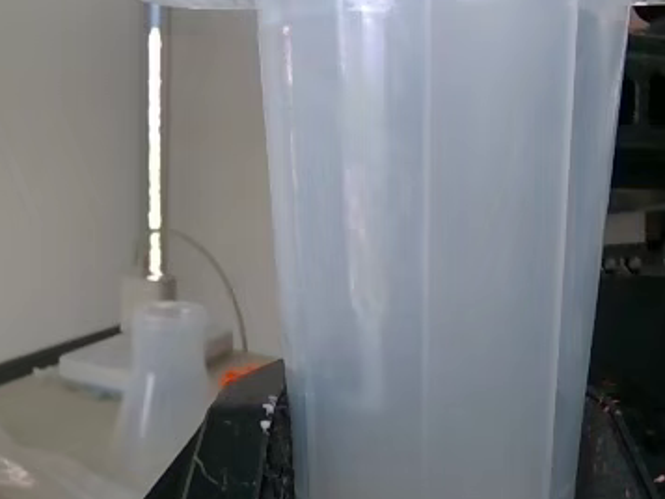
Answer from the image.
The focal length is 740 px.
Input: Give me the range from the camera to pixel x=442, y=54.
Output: 66 millimeters.
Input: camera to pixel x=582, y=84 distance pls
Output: 70 millimeters.
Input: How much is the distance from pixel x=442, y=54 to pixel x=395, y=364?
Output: 29 millimeters.
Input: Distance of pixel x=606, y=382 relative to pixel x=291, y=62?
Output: 48 millimeters.
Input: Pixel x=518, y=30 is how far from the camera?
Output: 66 millimeters.
